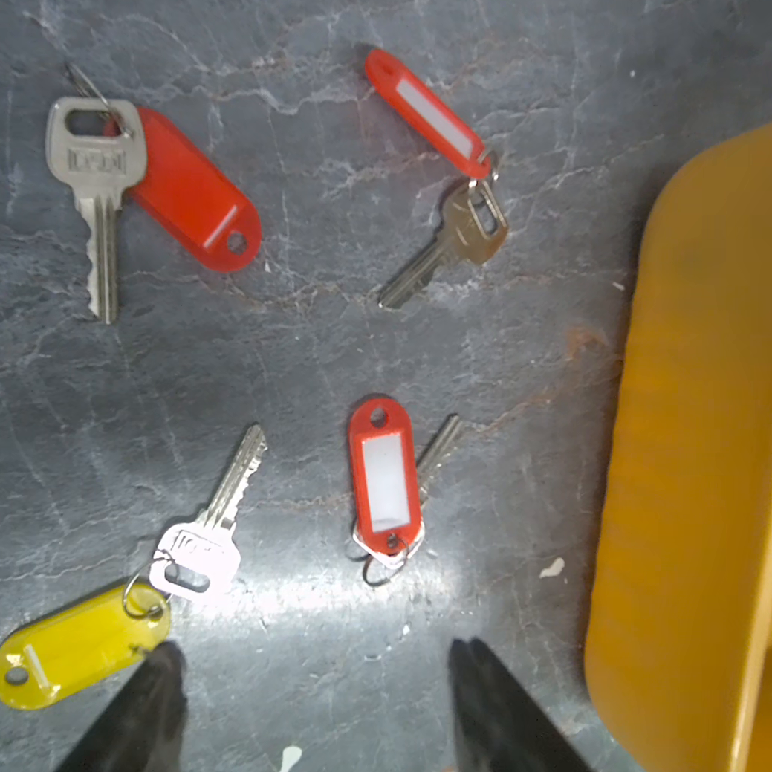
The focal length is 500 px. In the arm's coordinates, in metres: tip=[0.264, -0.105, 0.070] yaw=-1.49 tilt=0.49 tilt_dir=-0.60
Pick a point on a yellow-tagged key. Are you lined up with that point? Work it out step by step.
Yellow-tagged key: at (79, 647)
Going straight down, the gripper lands at: (251, 530)
Error right in the image ≈ -0.050 m
Error up in the image ≈ -0.026 m
Image right, in the arm's axes = (cos(yaw), sin(yaw)) = (cos(-1.49), sin(-1.49)) = (0.081, -0.997)
Image up, in the arm's axes = (-sin(yaw), cos(yaw)) = (0.997, 0.081)
Move = error right · image right + error up · image up = -0.050 · (0.081, -0.997) + (-0.026) · (0.997, 0.081) = (-0.030, 0.048) m
Goal = tip + move = (0.264, -0.105) + (-0.030, 0.048) = (0.234, -0.057) m
Length of the move = √((-0.030)² + 0.048²) = 0.057 m
Lined up (within 0.02 m)? 0.057 ≥ 0.02, so no
